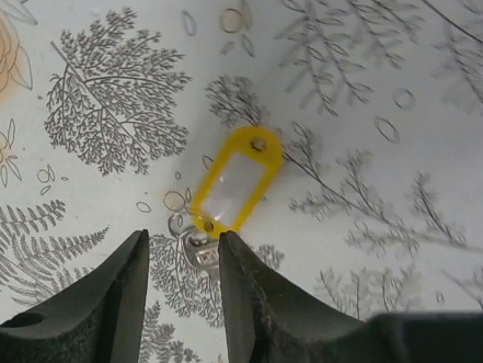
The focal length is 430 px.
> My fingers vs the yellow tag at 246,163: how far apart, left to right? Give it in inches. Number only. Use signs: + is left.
-0.9
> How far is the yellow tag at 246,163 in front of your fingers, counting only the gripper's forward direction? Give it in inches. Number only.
1.1
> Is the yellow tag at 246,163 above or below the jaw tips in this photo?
above
